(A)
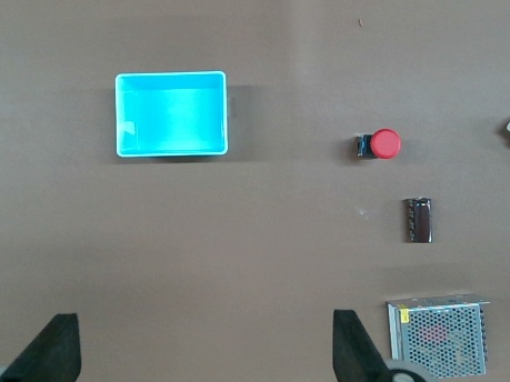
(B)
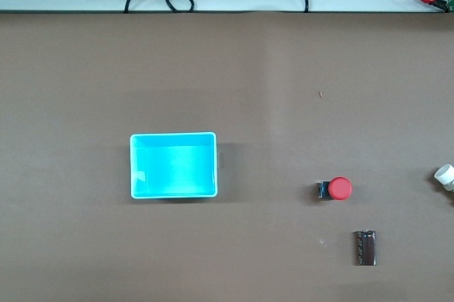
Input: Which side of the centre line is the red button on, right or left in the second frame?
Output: right
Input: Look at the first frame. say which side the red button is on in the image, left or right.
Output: right
